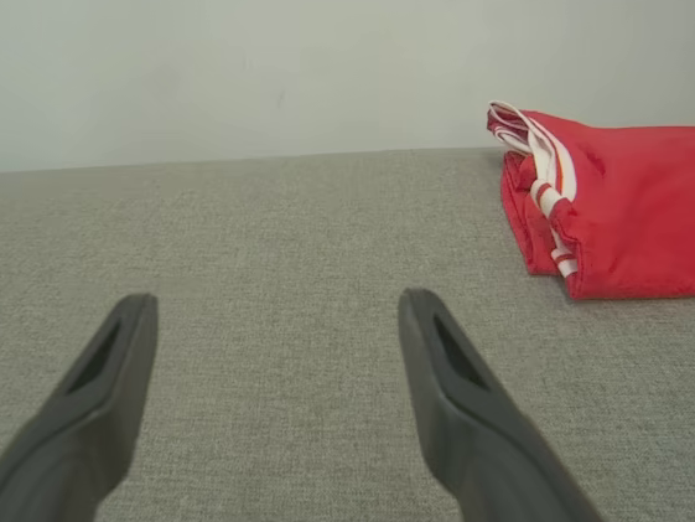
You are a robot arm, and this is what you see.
From where the picture was taken, the spot at x=340, y=72 is about 57 cm away.
From where the picture was taken, the spot at x=550, y=110 is about 58 cm away.
From where the picture was taken, the spot at x=260, y=418 is about 23 cm away.
From where the picture was taken, the spot at x=680, y=420 is about 22 cm away.
From where the picture was taken, the spot at x=24, y=311 is about 28 cm away.
